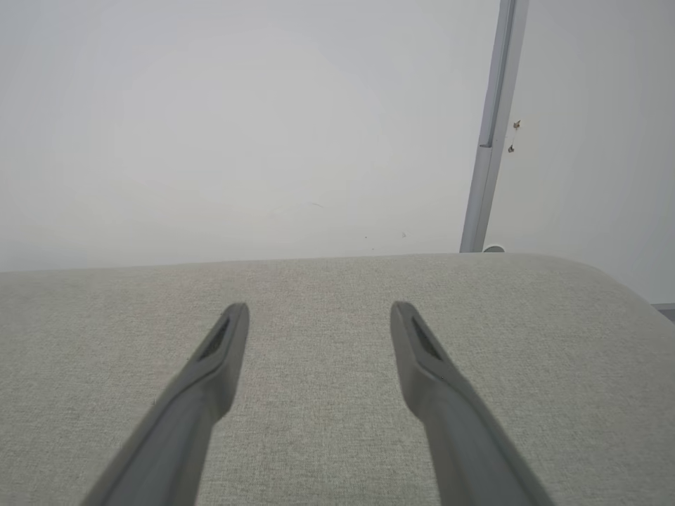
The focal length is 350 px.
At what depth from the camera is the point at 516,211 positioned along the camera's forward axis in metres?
0.671

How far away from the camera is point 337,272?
0.409m

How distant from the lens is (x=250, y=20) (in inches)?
17.78

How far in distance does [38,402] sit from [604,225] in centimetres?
89.3

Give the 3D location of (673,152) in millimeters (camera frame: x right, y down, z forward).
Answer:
(609, -182, 652)

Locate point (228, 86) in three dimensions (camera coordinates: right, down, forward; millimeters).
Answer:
(-156, -238, 485)

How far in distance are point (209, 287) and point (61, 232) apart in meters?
0.376

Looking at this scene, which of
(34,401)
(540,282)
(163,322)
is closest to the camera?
(34,401)

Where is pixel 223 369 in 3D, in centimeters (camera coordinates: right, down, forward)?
(-2.8, 2.9, 8.5)

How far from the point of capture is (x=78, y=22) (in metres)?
0.427

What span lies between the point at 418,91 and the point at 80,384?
21.02 inches

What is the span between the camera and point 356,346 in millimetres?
297

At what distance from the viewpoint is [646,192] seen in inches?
26.88

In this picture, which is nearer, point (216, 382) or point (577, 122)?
point (216, 382)

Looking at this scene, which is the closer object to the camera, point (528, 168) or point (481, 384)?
point (481, 384)

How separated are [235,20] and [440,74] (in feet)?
0.963

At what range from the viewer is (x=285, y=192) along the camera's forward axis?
56.4cm

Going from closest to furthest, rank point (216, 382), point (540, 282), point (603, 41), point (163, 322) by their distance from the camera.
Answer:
point (216, 382), point (163, 322), point (540, 282), point (603, 41)

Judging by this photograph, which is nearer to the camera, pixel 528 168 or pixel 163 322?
pixel 163 322

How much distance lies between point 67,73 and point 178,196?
0.732 ft

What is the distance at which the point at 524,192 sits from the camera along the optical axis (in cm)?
65.6

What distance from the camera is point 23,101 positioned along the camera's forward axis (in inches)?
18.15

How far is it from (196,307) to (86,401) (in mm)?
124
